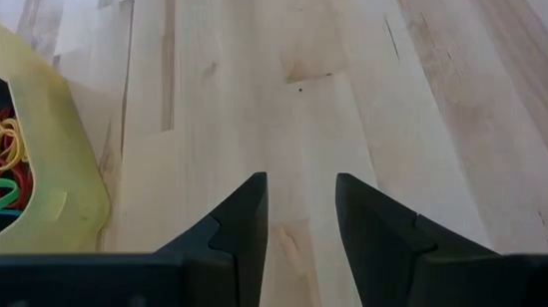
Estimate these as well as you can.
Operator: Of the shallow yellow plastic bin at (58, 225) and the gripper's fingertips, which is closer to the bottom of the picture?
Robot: the shallow yellow plastic bin at (58, 225)
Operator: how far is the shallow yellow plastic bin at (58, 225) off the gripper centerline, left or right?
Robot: left: 13.3 centimetres
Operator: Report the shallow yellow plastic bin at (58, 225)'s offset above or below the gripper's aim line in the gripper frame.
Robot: down: 5.8 centimetres
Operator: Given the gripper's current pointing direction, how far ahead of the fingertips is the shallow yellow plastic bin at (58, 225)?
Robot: 5.7 centimetres
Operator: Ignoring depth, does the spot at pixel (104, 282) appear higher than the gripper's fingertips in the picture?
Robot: no
